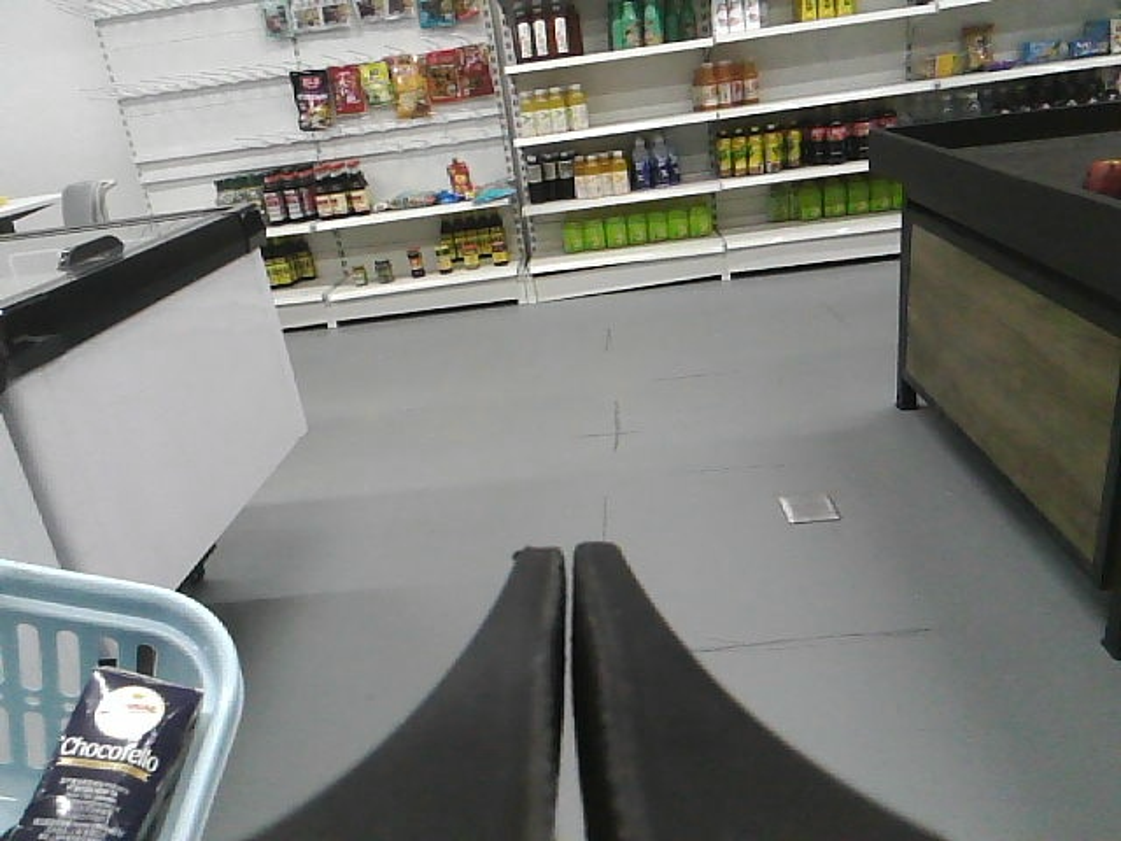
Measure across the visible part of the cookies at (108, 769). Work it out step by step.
Actual size ≈ 4.3 cm
Endpoints: (59, 742), (165, 801)
Size in pixels = √((165 − 59)² + (801 − 742)²) = 121 px
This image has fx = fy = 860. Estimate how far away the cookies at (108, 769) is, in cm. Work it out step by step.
Depth = focal length × actual size / size in pixels = 860 × 4.3 / 121 = 30.6 cm
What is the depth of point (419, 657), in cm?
167.4
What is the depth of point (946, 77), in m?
3.71
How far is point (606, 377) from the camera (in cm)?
296.8
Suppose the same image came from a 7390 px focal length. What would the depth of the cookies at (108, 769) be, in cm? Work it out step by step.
Depth = focal length × actual size / size in pixels = 7390 × 4.3 / 121 = 262.6 cm
